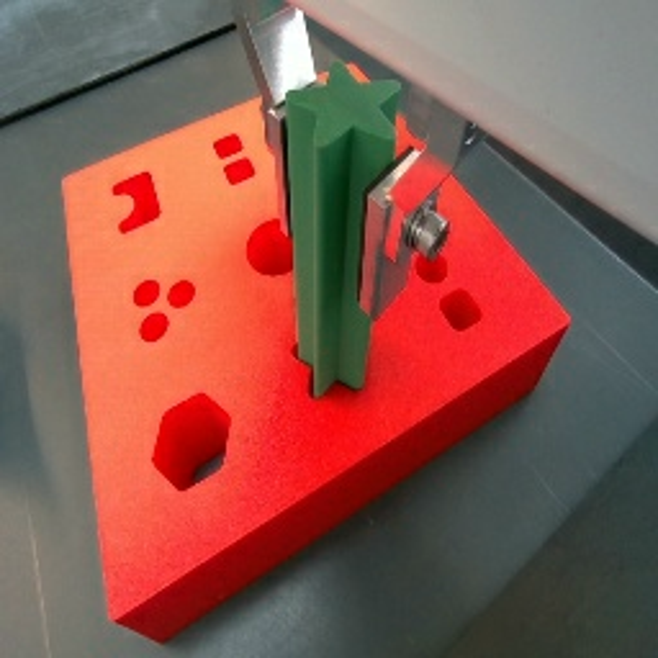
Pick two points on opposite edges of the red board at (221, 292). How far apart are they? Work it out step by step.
Actual span ≈ 23.6 cm
Edges: (127, 153), (363, 502)
Span in pixels = sqrt((363 - 127)^2 + (502 - 153)^2) = 421 px
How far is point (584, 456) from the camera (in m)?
0.217
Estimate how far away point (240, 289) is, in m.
0.218
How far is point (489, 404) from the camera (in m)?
0.212
